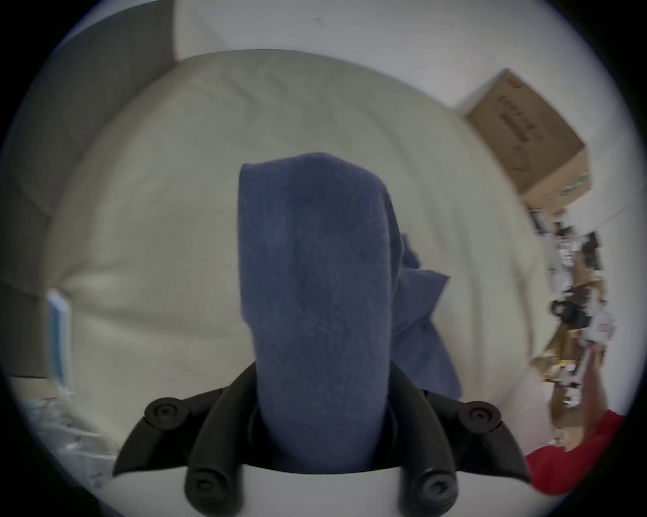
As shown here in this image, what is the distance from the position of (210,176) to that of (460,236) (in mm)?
378

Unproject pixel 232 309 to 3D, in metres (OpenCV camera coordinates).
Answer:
(-0.084, 0.046, 0.159)

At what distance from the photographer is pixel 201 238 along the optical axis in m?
0.172

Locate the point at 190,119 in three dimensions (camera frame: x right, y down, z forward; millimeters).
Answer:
(-235, -248, 223)

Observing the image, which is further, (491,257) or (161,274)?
(491,257)

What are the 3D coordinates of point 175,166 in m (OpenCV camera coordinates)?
(-0.201, -0.127, 0.189)

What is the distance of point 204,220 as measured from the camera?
0.178 meters

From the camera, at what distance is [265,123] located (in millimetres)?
247

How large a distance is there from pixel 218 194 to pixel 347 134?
231mm

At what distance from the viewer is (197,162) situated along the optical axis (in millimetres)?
198

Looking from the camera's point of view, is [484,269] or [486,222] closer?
[484,269]

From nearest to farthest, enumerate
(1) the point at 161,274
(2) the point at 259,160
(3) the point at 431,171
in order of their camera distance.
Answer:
(1) the point at 161,274, (2) the point at 259,160, (3) the point at 431,171

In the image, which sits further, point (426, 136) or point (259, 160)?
point (426, 136)

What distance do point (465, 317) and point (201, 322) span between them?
12.59 inches

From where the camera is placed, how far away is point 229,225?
0.183 m

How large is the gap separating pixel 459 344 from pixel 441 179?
29.5cm

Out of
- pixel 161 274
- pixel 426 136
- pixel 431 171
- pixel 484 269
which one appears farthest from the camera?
pixel 426 136

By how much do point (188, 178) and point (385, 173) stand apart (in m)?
0.276

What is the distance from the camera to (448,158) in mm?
356

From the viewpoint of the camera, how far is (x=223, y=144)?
21.6 centimetres

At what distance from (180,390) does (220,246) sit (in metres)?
0.153

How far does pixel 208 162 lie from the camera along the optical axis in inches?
7.95

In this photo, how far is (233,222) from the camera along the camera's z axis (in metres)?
0.185
